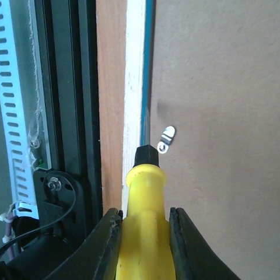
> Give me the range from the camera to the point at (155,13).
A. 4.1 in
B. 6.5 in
B
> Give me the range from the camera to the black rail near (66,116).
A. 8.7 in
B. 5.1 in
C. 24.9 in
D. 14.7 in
A
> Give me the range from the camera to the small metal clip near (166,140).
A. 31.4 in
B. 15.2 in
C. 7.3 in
C
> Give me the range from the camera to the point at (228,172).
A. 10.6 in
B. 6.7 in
B
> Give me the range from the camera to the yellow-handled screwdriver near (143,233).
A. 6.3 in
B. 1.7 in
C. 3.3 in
C
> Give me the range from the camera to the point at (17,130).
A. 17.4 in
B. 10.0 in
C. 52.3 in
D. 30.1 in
B
